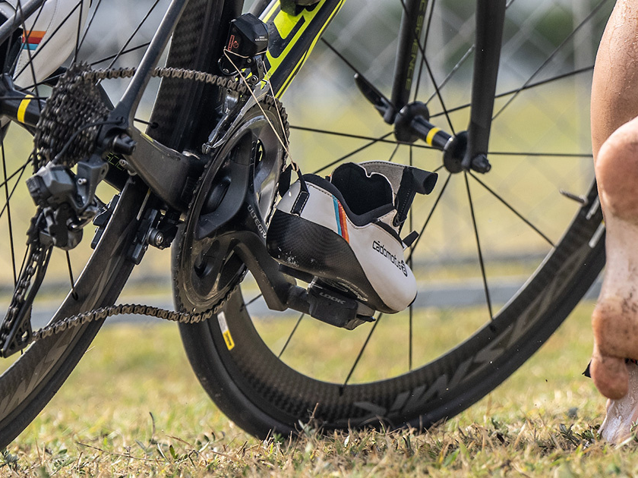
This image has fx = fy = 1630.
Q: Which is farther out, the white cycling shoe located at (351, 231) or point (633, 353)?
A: The more distant is the white cycling shoe located at (351, 231).
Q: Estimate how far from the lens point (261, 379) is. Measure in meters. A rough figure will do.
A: The depth is 1.70 m.
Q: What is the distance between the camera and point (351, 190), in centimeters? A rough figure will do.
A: 160 cm or so.
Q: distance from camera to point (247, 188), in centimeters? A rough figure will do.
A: Point (247, 188) sits about 150 cm away.
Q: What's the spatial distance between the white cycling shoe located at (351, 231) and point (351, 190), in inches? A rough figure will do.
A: I'd say 3 in.
